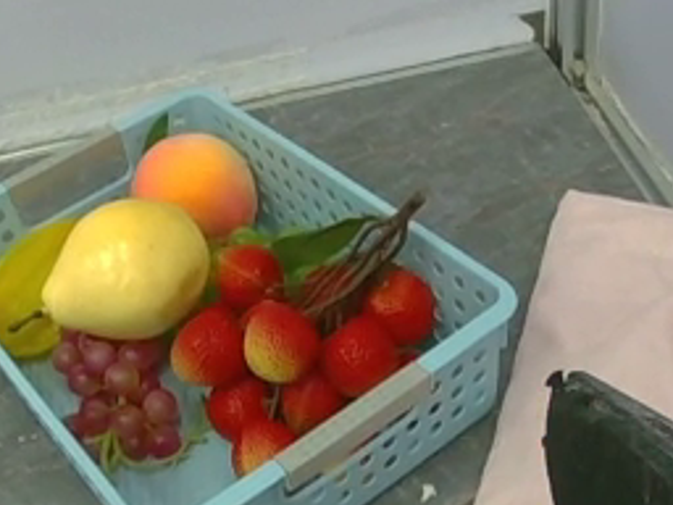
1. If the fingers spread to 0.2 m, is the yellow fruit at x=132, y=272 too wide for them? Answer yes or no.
No
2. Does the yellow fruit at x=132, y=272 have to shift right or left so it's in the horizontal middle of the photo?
Right
